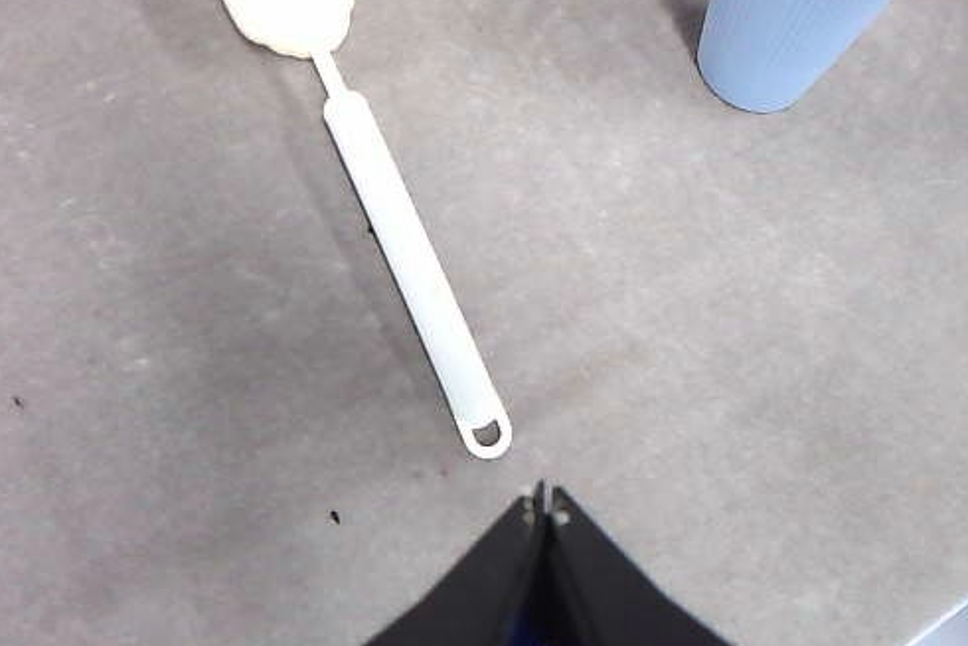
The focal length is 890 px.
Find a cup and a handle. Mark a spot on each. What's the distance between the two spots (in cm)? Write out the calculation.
Cup: at (787, 0), depth: about 35.8 cm
Handle: at (475, 403), depth: about 35.1 cm
Offset across the image: about 20.2 cm
Depth offset = 35.8 - 35.1 = 0.7 cm
Distance = sqrt(offset across the image^2 + depth offset^2) = sqrt(20.2^2 + 0.7^2) = 20.2 cm
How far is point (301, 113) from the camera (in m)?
0.398
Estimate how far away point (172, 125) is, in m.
0.386
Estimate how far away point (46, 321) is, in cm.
34.6
